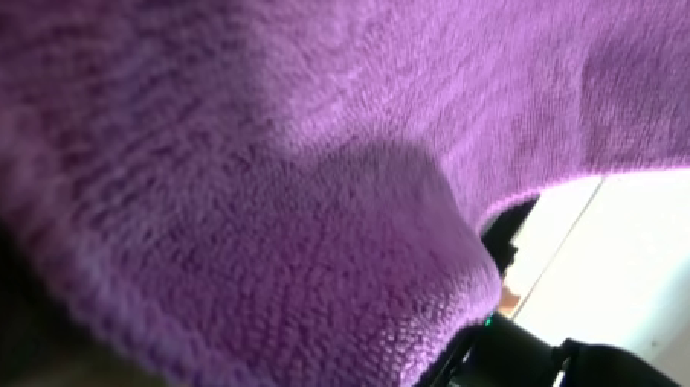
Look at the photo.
**Tell me the distance from the viewpoint to the point at <116, 151>. (in centimeters) Digits only.**
6.0

**Determine the distance from the point at <593, 261> to the point at <275, 243>. (in centimeters) Digits only.**
428.7

**Is the point at <480, 20> nearer than 20 cm to the camera or not?**
yes

**In this image, is the point at <593, 261> over 820 cm away from the camera?**
no

**From the camera, how far is the point at <457, 374>? (in centimeters) Digits only.**
37.1

**Find the depth of the point at <464, 381>. (in centimeters) Digits only.**
37.0

**Depth to the point at <209, 317>, please. (in centimeters) Digits only.**
7.0

**Let me know whether the point at <275, 243> is farther from the camera than 13 cm.**
no

